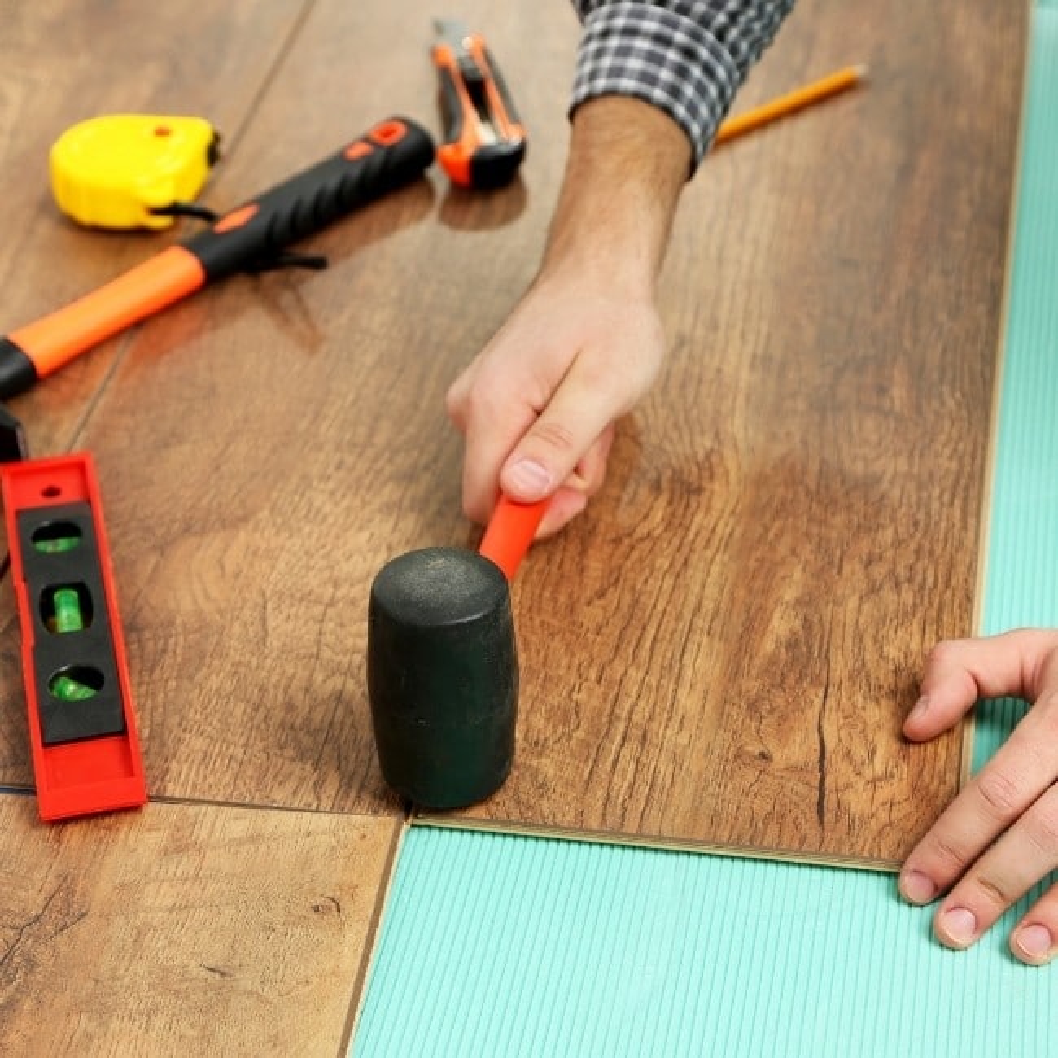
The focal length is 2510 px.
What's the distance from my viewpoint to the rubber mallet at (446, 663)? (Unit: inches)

39.7

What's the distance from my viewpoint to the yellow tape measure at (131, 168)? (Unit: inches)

53.5

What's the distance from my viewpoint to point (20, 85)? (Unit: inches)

58.1

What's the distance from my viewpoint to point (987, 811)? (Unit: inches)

41.6

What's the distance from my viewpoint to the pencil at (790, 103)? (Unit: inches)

57.5

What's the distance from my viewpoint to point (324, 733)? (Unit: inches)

43.7

